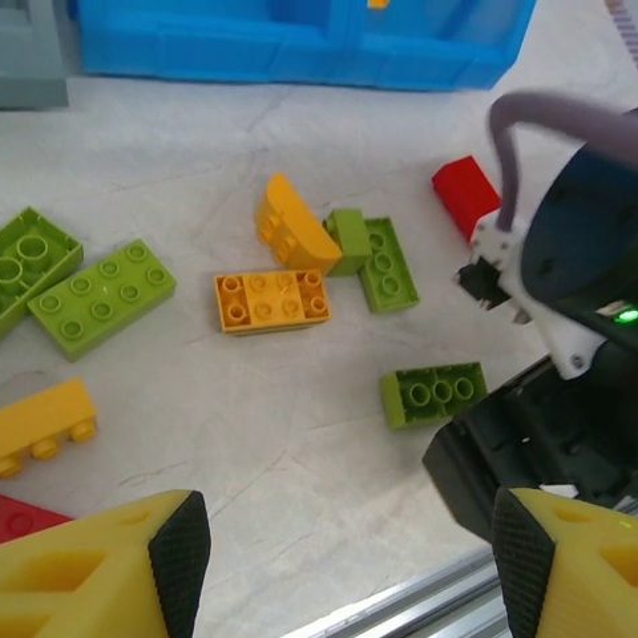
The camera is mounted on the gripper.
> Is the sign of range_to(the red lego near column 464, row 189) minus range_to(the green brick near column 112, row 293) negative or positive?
Positive
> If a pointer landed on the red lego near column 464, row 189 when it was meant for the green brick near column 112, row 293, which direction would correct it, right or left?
Left
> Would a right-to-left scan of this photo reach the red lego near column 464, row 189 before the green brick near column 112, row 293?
Yes
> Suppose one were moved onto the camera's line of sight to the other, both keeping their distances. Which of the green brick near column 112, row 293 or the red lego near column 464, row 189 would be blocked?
The red lego
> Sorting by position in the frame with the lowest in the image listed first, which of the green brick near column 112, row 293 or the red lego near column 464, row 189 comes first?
The green brick
